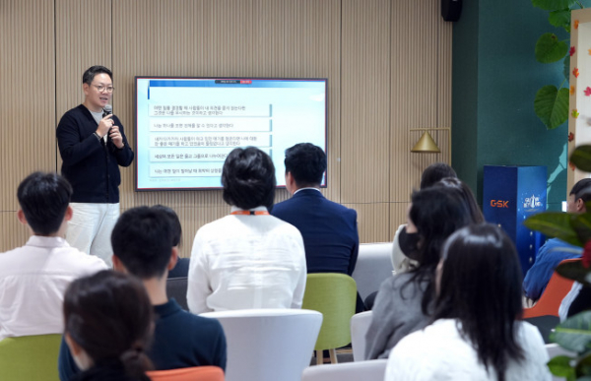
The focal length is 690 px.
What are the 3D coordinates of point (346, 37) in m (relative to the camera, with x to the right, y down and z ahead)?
(0.48, -1.46, 6.54)

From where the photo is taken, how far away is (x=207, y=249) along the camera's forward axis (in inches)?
106

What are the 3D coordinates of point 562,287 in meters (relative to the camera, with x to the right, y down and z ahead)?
(1.25, 0.46, 3.21)

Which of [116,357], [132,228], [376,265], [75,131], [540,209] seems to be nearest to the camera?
[116,357]

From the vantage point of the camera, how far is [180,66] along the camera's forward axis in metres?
6.12

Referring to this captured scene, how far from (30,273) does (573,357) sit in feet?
6.18

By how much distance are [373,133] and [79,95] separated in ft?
9.01

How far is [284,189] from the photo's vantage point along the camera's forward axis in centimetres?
652

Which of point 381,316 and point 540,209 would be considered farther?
point 540,209

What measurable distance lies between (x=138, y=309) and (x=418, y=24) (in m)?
5.89

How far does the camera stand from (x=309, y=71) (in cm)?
647

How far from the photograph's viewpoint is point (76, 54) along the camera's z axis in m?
5.91

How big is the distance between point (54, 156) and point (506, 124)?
415 cm

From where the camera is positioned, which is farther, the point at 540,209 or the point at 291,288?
the point at 540,209

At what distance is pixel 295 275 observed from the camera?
110 inches

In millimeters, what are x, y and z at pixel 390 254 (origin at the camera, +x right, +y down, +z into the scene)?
(510, 343, 3678)

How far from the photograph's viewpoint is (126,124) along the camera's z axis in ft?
19.9

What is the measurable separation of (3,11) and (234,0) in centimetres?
197

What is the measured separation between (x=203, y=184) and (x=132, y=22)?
1556 mm

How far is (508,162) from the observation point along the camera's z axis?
258 inches

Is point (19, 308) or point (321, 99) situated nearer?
point (19, 308)

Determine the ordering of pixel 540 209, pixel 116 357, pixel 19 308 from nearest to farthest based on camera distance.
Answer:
pixel 116 357 < pixel 19 308 < pixel 540 209

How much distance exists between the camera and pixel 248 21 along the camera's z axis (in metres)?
6.28
